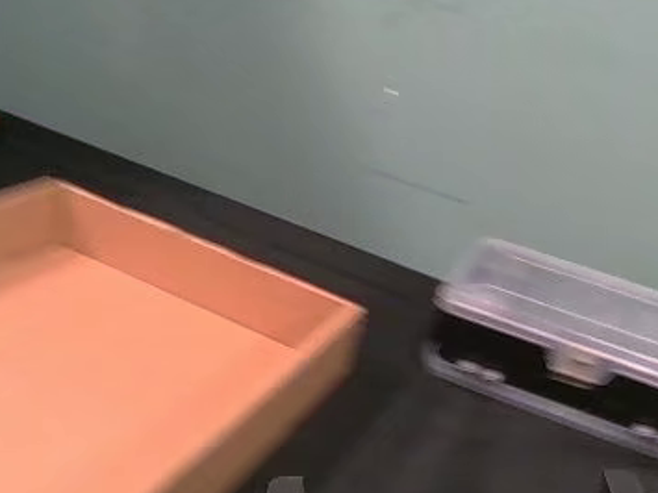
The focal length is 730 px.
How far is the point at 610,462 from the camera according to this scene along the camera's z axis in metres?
0.350

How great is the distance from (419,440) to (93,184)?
0.314 metres

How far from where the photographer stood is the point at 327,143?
0.814 m

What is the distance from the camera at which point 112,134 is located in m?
0.971

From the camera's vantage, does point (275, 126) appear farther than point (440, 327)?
Yes

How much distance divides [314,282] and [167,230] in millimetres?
100

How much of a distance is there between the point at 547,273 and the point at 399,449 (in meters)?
0.144

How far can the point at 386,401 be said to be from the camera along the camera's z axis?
368 millimetres

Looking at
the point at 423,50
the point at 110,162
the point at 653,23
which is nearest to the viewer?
the point at 110,162

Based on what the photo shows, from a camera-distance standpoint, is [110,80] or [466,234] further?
[110,80]

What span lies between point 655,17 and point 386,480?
0.490m

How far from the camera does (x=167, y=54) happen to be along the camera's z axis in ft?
2.893

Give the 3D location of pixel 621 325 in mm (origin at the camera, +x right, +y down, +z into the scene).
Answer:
(155, 42, 375)

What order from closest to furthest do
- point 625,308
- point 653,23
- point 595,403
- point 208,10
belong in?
point 595,403, point 625,308, point 653,23, point 208,10

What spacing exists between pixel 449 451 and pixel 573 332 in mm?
87

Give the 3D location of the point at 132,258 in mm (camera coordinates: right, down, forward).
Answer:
(-111, 7, 427)

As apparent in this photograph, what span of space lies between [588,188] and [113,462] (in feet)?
1.737

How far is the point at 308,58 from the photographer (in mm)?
790

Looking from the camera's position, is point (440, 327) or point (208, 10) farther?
point (208, 10)

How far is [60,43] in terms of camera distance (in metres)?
0.961

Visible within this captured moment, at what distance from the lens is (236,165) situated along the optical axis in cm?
88.8

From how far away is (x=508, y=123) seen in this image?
70.4 cm

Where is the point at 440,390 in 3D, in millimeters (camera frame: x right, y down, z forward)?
(59, 76, 383)
